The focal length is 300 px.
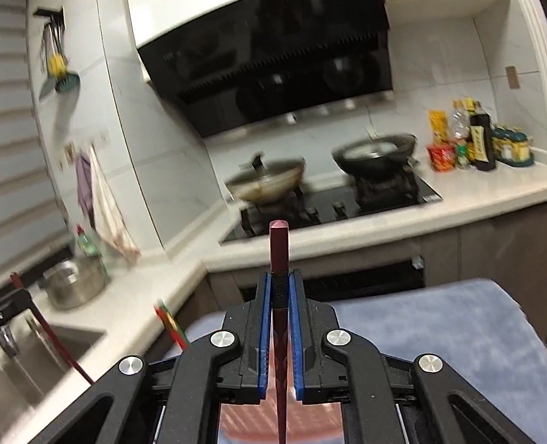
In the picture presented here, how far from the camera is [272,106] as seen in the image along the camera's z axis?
1190 millimetres

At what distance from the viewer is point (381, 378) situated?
60 mm

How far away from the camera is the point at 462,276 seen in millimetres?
787

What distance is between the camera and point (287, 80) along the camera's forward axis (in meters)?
1.100

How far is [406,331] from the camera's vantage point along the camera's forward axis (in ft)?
1.471

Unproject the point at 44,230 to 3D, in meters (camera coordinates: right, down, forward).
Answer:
(-0.923, 0.047, 0.933)

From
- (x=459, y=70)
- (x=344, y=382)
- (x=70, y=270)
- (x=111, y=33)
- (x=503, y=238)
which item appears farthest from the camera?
(x=459, y=70)

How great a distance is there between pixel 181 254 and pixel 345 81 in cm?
92.4

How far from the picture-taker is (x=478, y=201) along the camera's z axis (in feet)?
2.362

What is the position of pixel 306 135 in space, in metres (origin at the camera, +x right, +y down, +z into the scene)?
(0.149, -0.393, 1.297)

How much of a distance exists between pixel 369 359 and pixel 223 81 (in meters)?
1.160

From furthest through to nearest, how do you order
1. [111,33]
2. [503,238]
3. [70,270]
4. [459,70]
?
[459,70], [70,270], [111,33], [503,238]

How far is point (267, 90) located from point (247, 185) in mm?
430

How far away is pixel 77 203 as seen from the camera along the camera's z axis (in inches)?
39.31

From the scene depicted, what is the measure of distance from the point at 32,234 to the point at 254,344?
1.225 m

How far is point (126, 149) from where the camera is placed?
2.846 ft

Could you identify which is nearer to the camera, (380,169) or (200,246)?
(380,169)

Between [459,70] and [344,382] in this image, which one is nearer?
[344,382]

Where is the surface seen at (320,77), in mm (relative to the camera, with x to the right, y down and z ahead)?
(186, -577, 1075)

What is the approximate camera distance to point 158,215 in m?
0.981

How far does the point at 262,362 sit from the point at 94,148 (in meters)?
1.077

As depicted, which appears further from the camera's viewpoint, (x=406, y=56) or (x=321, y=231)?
(x=406, y=56)

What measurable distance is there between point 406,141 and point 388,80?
306 mm
